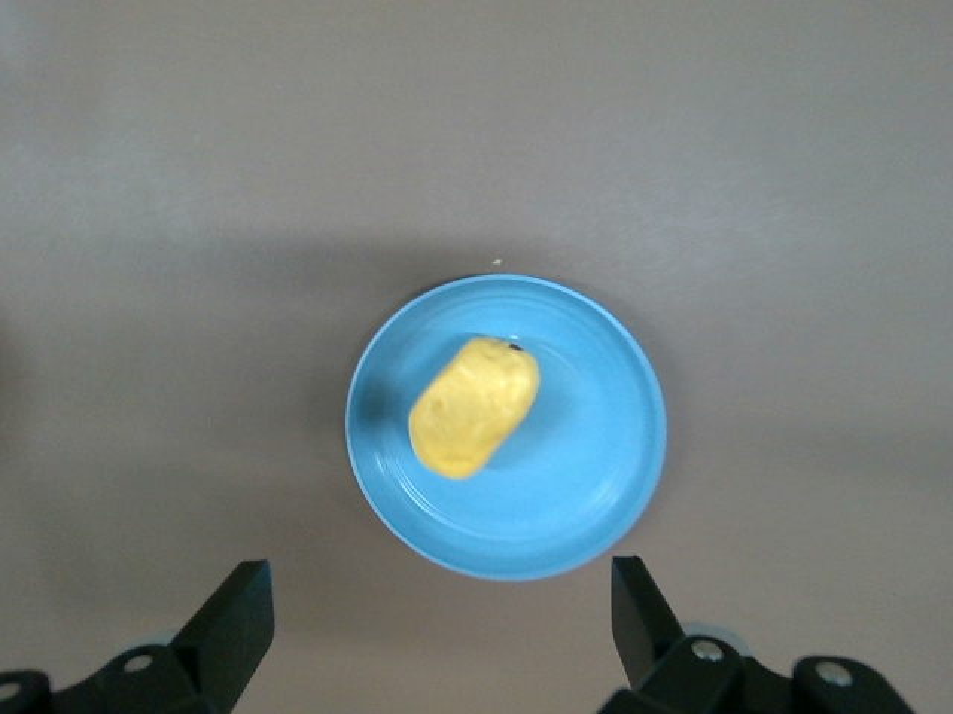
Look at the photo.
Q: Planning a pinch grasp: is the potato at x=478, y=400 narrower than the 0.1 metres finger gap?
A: Yes.
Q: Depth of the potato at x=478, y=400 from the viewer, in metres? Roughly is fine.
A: 0.34
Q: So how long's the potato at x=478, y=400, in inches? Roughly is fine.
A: 4
